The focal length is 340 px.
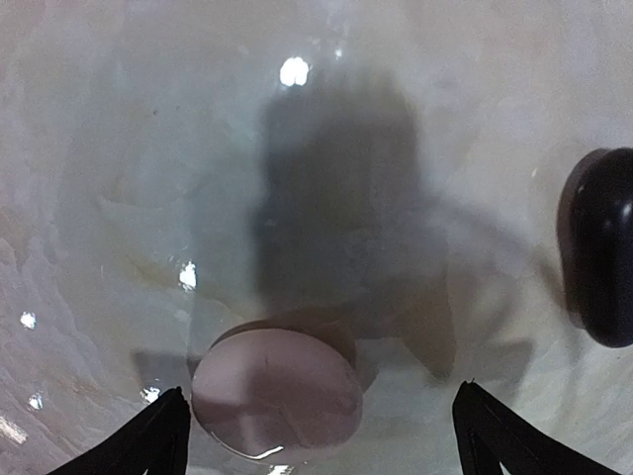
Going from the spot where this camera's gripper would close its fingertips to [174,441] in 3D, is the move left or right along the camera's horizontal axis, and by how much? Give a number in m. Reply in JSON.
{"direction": "left", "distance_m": 0.044}

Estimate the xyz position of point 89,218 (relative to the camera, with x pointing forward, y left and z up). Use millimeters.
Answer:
(82, 66, 5)

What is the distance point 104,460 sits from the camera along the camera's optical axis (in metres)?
0.052

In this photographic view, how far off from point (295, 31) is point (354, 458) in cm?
14.5

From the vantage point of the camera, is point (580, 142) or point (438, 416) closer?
point (580, 142)

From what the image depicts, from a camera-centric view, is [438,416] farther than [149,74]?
Yes

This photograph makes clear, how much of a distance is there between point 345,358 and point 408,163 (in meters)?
0.059

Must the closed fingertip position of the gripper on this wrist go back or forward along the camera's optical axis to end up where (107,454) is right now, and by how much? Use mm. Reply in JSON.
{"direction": "back", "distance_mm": 39}

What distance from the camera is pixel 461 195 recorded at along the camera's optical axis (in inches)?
3.15

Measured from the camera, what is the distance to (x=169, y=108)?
73 mm

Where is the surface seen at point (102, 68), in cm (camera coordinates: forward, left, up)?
(6.8, 5.6, 4.4)

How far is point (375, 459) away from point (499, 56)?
5.72 inches

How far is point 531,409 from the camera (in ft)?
0.358

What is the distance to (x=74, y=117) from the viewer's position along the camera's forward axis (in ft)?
0.237

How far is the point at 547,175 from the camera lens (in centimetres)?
7.8

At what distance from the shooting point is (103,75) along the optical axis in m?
0.069

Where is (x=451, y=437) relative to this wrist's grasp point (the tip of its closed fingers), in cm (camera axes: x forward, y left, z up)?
(1.9, -5.3, -2.9)

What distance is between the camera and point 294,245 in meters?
0.084

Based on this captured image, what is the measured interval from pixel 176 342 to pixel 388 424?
7.8 centimetres

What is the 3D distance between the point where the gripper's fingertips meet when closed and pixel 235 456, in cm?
5.5

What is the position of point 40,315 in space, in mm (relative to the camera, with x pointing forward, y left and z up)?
(94, 103, -29)

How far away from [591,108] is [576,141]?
0.012m

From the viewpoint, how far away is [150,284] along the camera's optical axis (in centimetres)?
8.8

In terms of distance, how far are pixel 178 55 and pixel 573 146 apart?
0.108 meters
